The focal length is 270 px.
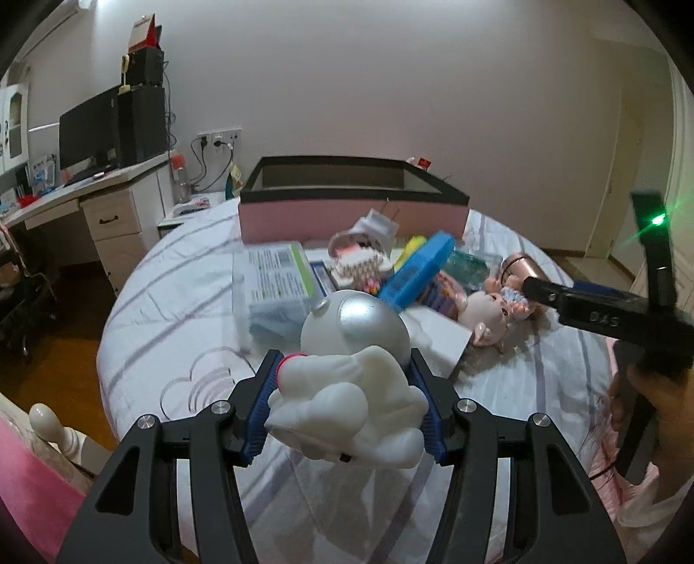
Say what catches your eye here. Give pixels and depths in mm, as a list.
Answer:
- pink box (347, 216): 289 mm
- bed (182, 277): 217 mm

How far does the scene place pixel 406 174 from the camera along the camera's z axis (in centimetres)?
47.2

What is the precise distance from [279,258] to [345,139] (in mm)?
1314

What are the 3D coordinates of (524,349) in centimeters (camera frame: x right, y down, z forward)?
(14.5, 5.0, 17.0)

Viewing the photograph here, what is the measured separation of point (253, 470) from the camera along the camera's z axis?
10.0 centimetres

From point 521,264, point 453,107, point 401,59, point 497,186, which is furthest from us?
point 497,186

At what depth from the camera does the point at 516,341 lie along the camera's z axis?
17.9 cm

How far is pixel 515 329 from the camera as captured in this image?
0.621 ft

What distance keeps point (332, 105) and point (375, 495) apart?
146.8 centimetres

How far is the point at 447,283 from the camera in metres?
0.208

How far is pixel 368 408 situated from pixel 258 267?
0.463ft

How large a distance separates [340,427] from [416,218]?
0.279 m

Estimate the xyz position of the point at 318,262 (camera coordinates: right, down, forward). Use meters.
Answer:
(-0.018, -0.020, 0.223)

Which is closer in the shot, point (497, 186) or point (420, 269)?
point (420, 269)

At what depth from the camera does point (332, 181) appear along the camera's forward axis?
0.470 metres

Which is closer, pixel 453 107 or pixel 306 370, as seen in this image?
pixel 306 370

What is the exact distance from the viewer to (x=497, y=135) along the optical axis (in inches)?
52.80

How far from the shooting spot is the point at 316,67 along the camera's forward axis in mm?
1003
